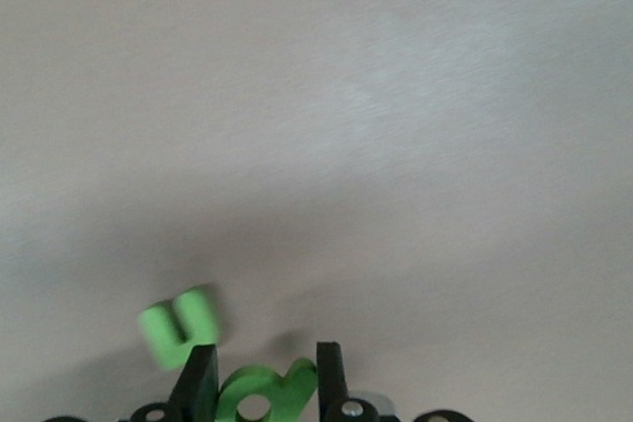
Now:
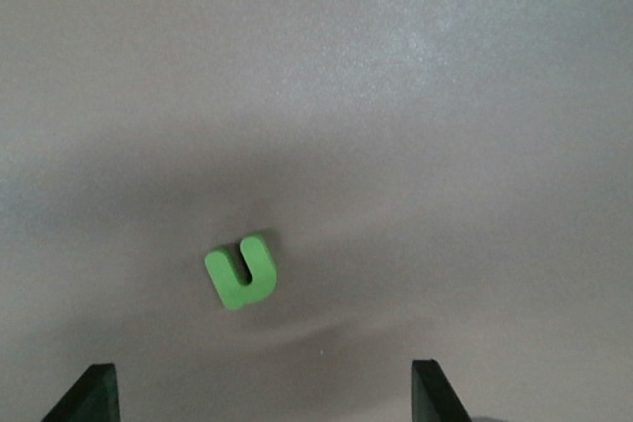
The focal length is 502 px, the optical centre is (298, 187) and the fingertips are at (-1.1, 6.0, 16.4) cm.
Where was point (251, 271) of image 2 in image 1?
[188, 328]
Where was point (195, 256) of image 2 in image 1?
[132, 313]
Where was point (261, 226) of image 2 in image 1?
[201, 281]
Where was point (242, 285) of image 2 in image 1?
[178, 343]
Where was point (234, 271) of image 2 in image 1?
[169, 329]
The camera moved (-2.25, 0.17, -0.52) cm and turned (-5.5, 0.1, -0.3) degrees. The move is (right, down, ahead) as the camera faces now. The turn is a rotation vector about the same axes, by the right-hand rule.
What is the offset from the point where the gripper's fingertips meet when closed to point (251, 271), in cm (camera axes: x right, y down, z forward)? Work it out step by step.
Match in image 1: (188, 328)
Lens distortion: small
Without the rotation = (188, 328) rotated by (5.5, -0.1, 0.3) degrees = (189, 277)
Parallax in x = 189 − 251 = -62 px
Pixels from centre = 189 − 298 = -109 px
Depth = (focal length × move right − pixels from centre × move ahead) / parallax = (502 × (-2.25) − (-109) × (-0.52)) / (-62) = (-1129.5 − 56.68) / (-62) = -1186.18 / (-62) = 19.1 cm
Right of the camera = (x − centre x) × depth / focal length = (251 − 298) × 19.1 / 502 = -1.8 cm
Down from the camera = (y − centre y) × depth / focal length = (271 − 187) × 19.1 / 502 = 3.2 cm
From the fingertips = (right, down, depth) − fingertips = (-1.8, 3.2, 19.1) − (-1.1, 6.0, 16.4) = (-0.7, -2.8, 2.7) cm
Is that point where the fingertips would close? no
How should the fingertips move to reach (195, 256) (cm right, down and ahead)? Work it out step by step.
Match in image 1: (132, 313)
Lens distortion: small
Without the rotation = (132, 313) rotated by (5.5, -0.1, 0.3) degrees = (134, 262)
Parallax in x = 134 − 195 = -61 px
Pixels from centre = 134 − 298 = -164 px
Depth = (focal length × move right − pixels from centre × move ahead) / parallax = (502 × (-2.25) − (-164) × (-0.52)) / (-61) = (-1129.5 − 85.28) / (-61) = -1214.78 / (-61) = 19.9 cm
Right of the camera = (x − centre x) × depth / focal length = (195 − 298) × 19.9 / 502 = -4.1 cm
Down from the camera = (y − centre y) × depth / focal length = (256 − 187) × 19.9 / 502 = 2.7 cm
From the fingertips = (right, down, depth) − fingertips = (-4.1, 2.7, 19.9) − (-1.1, 6.0, 16.4) = (-3.0, -3.3, 3.5) cm
Is that point where the fingertips would close? no
